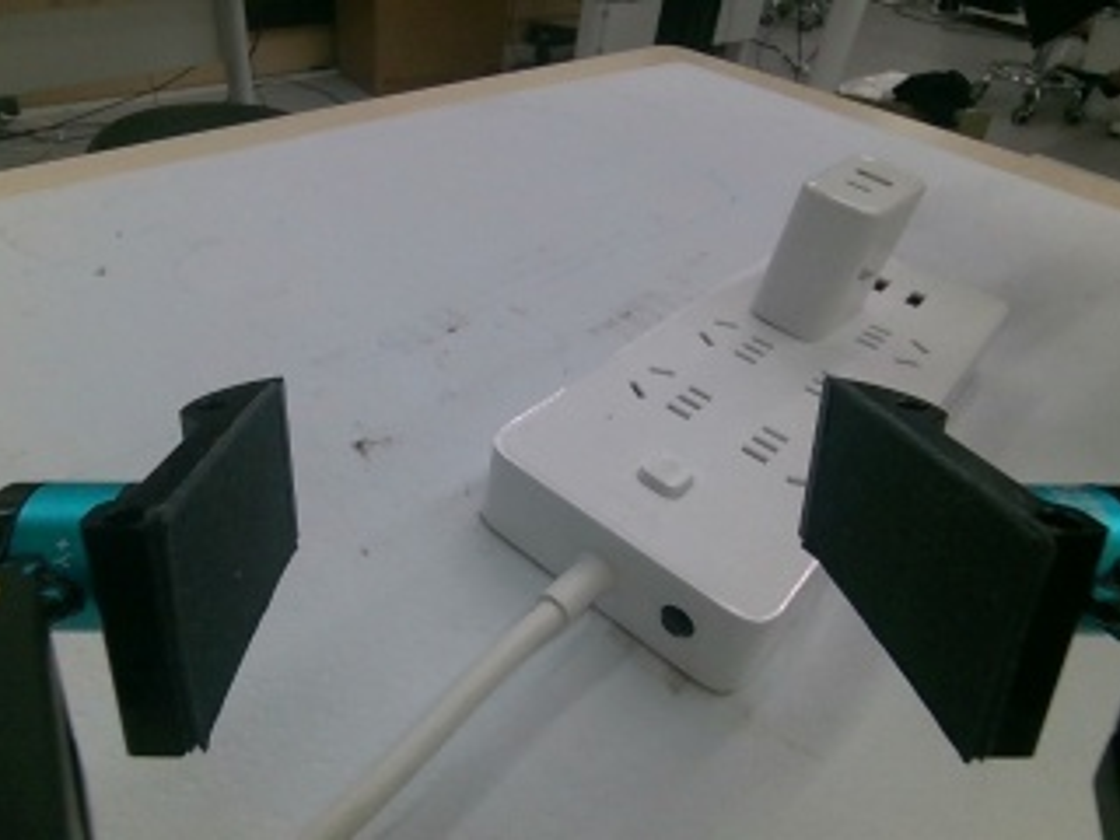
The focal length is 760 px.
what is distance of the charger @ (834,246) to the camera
9.6 in.
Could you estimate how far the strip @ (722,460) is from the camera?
8.3 in.
